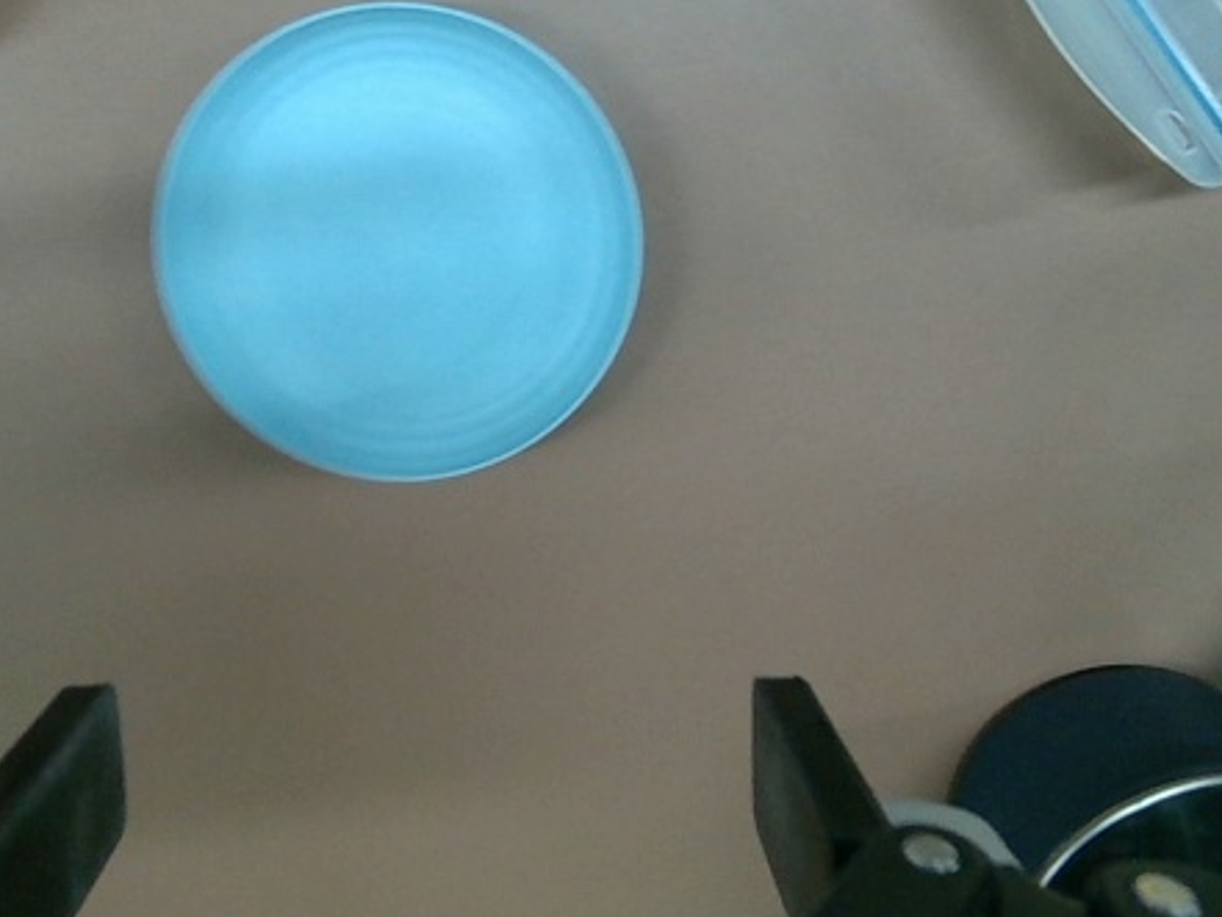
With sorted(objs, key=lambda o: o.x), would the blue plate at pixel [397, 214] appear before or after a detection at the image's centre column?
Before.

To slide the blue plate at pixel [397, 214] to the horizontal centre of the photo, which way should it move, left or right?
Right.

